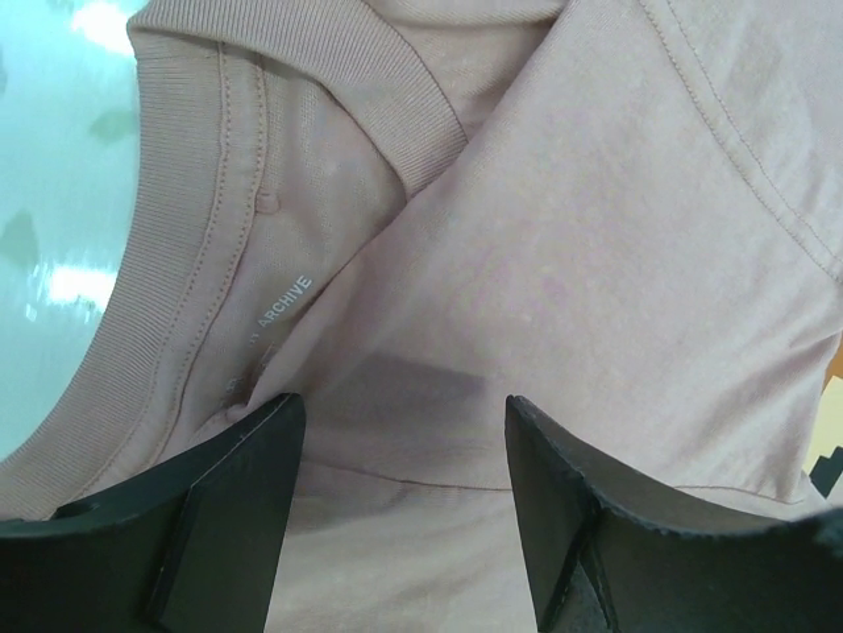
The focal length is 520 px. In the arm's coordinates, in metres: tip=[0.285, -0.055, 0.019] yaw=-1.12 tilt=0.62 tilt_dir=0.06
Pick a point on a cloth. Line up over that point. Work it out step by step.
Cloth: pixel (419, 211)
Going straight down, the gripper lands at: (392, 388)
Gap right in the picture: about 0.008 m
Gap up in the picture: about 0.054 m
Picture right, in the arm's axes = (cos(yaw), sin(yaw)) = (cos(-1.12), sin(-1.12)) = (0.436, -0.900)
Picture up, in the arm's axes = (-sin(yaw), cos(yaw)) = (0.900, 0.436)
Move = gap right * picture right + gap up * picture up = 0.008 * (0.436, -0.900) + 0.054 * (0.900, 0.436) = (0.052, 0.016) m
Target = tip + move = (0.285, -0.055) + (0.052, 0.016) = (0.337, -0.039) m
Distance to move = sqrt(0.052^2 + 0.016^2) = 0.054 m
Already lined up (within 0.02 m)? 0.054 >= 0.02, so no
